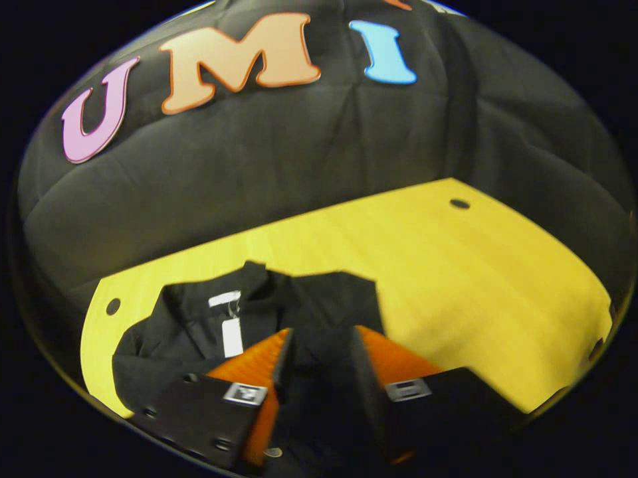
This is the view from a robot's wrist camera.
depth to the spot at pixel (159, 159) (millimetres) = 314
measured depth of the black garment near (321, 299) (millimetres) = 249
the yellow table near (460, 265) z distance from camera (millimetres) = 268
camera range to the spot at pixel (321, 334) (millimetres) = 211
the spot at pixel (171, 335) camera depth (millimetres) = 206
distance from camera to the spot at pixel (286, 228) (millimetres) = 428
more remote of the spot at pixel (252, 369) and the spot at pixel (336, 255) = spot at pixel (336, 255)
